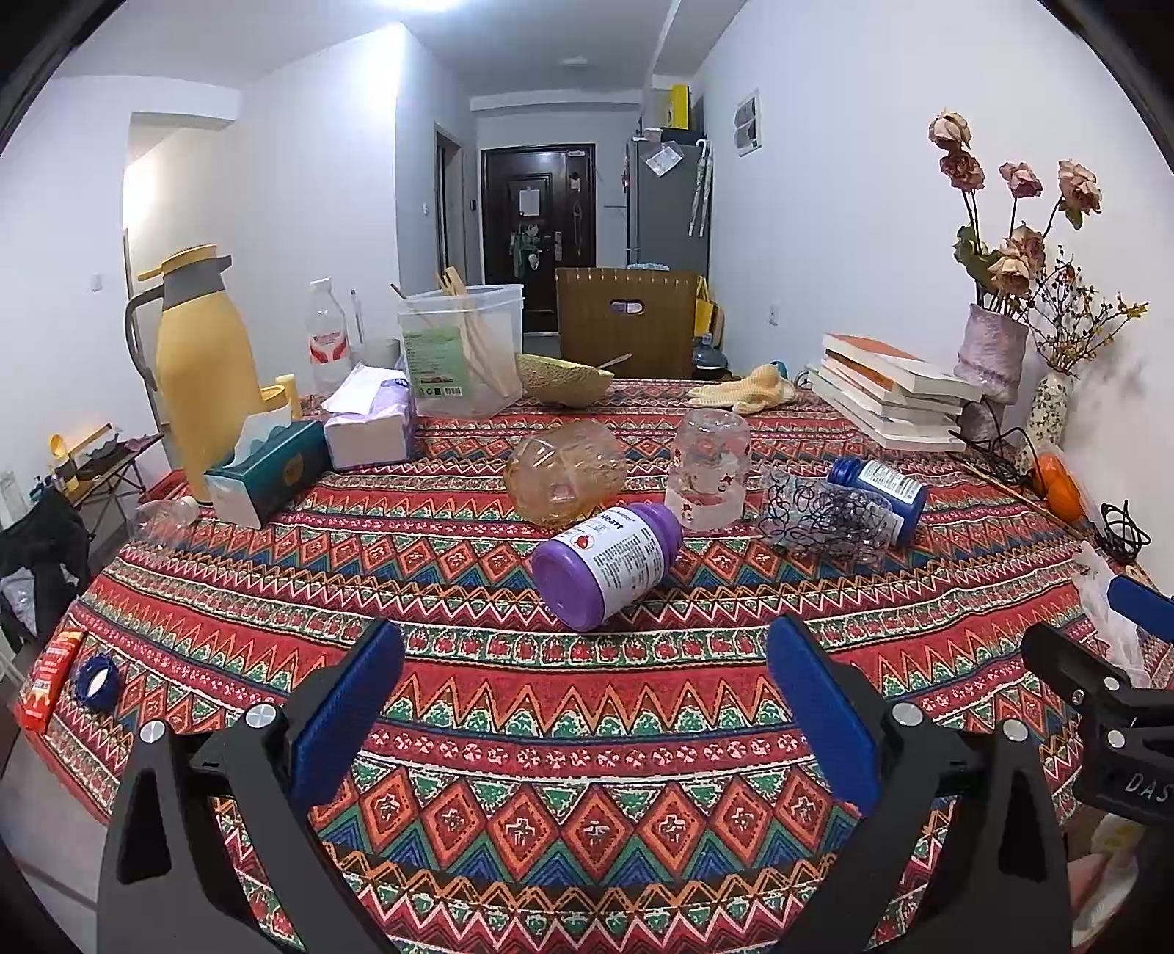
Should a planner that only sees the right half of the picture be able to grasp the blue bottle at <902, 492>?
yes
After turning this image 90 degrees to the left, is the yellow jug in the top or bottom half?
bottom
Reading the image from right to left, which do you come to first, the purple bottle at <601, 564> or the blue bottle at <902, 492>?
the blue bottle
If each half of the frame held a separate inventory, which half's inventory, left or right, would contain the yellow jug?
left
